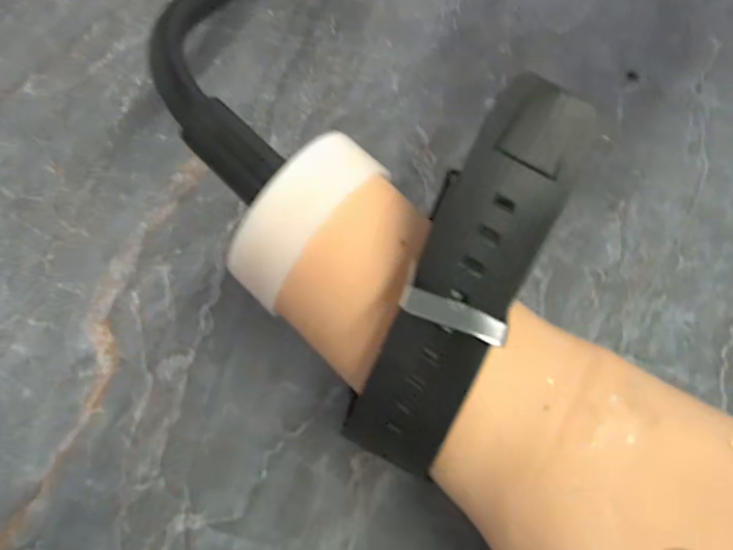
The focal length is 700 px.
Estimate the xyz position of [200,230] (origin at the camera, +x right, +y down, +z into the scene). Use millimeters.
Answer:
(-64, -17, 264)

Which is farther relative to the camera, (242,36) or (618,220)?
(242,36)

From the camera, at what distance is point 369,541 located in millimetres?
206

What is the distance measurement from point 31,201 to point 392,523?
7.23 inches

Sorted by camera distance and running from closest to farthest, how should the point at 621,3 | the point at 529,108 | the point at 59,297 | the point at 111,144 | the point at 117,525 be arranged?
the point at 529,108 → the point at 117,525 → the point at 59,297 → the point at 111,144 → the point at 621,3

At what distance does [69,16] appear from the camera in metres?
0.335

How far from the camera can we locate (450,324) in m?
0.147

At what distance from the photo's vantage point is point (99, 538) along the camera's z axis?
0.209m

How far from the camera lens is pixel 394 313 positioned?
154 millimetres

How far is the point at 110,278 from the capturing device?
25.4 cm

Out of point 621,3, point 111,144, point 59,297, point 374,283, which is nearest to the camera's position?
point 374,283

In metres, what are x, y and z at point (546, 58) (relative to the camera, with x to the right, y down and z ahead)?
(0.077, -0.089, 0.302)

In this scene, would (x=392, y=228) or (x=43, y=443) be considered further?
(x=43, y=443)

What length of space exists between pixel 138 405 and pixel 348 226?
105 mm

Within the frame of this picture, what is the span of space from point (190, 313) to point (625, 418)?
0.476ft

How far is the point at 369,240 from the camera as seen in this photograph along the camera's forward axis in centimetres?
16.9

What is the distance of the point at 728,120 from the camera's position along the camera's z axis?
0.914 ft

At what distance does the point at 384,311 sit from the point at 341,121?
0.139 metres

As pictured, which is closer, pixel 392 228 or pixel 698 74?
pixel 392 228

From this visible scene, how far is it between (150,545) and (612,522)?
127 mm

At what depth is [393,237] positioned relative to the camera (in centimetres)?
17.0

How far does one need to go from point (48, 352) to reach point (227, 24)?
0.168 m

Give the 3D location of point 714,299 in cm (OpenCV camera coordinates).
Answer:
(11.4, 0.6, 24.0)
